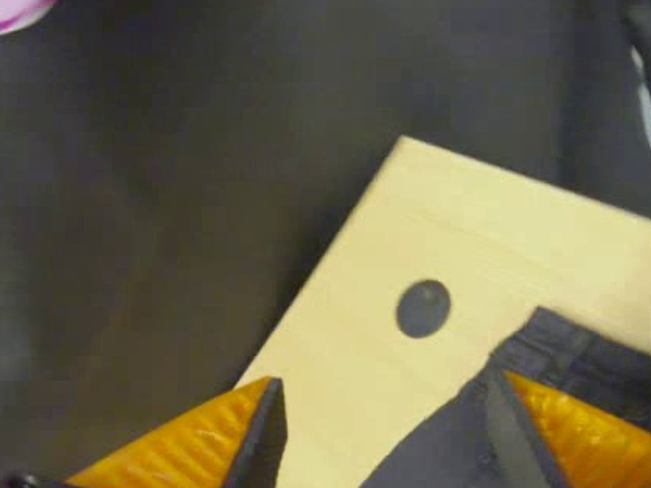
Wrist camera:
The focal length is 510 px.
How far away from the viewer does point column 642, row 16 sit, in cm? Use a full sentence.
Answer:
In this image, the depth of point column 642, row 16 is roughly 57.4 centimeters.
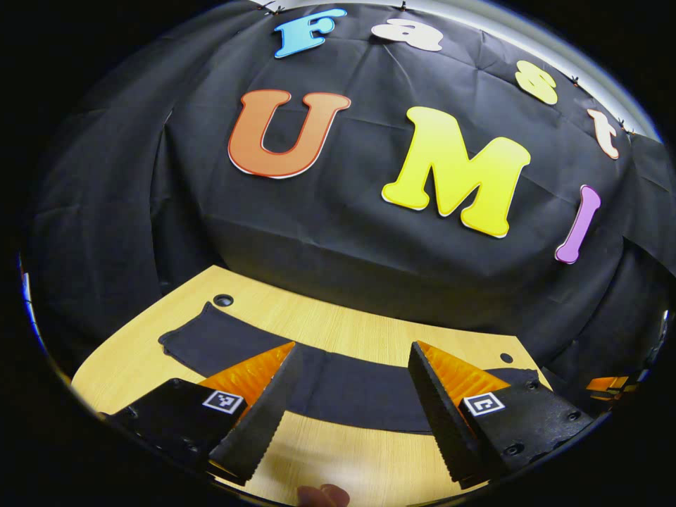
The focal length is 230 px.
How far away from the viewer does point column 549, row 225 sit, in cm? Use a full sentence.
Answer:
In this image, the depth of point column 549, row 225 is roughly 43.0 centimeters.
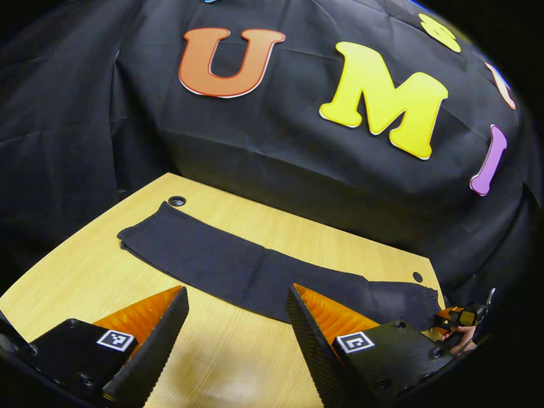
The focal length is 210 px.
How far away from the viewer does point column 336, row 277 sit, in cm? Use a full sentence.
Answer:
In this image, the depth of point column 336, row 277 is roughly 46.9 centimeters.
